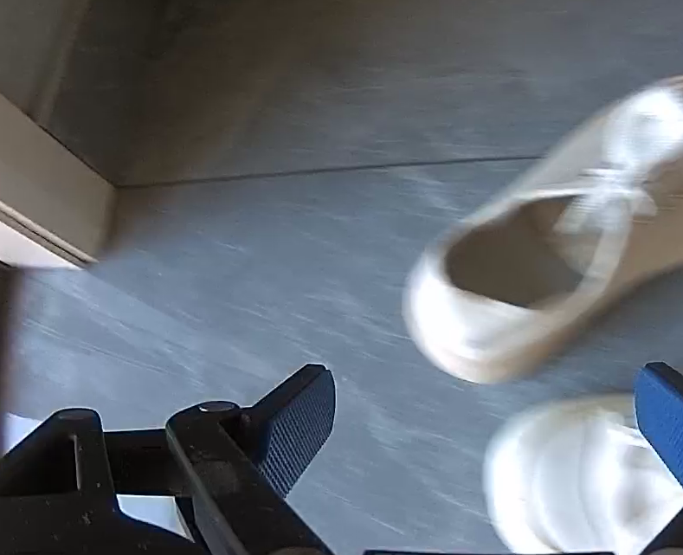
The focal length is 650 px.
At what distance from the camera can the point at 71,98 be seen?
41.9cm

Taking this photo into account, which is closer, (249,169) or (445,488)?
(445,488)

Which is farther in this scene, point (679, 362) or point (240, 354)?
point (240, 354)

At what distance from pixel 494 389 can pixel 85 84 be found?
1.142ft

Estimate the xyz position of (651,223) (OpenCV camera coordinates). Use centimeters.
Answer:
(14.0, -2.3, 27.0)

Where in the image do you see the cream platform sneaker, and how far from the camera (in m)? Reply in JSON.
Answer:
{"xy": [602, 227], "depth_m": 0.272}

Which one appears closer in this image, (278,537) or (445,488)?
(278,537)

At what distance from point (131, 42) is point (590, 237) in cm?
39.0

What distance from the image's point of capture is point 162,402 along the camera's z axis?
41.2 centimetres

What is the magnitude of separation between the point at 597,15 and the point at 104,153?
37.6 cm

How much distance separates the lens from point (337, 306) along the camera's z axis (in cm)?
39.4

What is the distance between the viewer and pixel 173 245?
44.3cm

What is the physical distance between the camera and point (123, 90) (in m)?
0.47

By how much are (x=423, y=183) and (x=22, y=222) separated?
0.876 ft

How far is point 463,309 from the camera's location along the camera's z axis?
11.23 inches

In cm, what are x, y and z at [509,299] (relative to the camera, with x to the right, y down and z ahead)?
(7.6, 1.0, 28.9)

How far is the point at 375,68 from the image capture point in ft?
1.46

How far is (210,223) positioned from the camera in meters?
0.44
